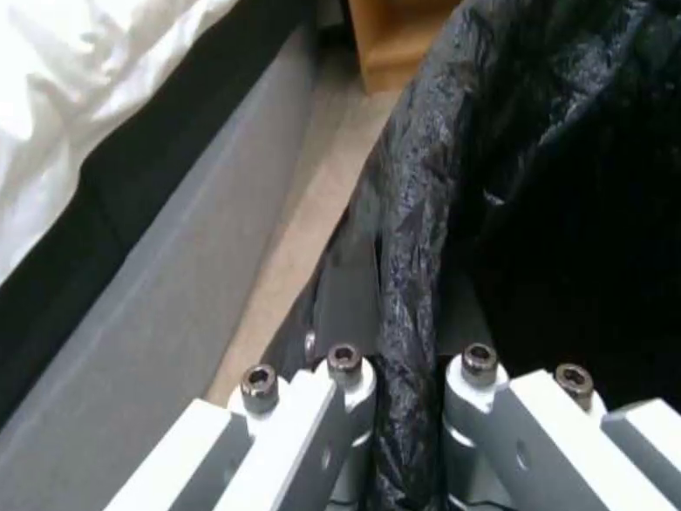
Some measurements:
How much distance separates the camera from the surface at (82, 128)?

around 17.4 inches

Estimate depth: the surface at (300, 420).

around 3.1 inches

What distance separates the surface at (31, 317) from the camera?

around 16.9 inches

Is the surface at (199, 114) at less than 64 inches from the camera?

yes

which one is more distant the surface at (363, 85) or the surface at (111, 338)

the surface at (363, 85)

Would the surface at (399, 38) be more than 20 inches from the camera in this shot?

yes

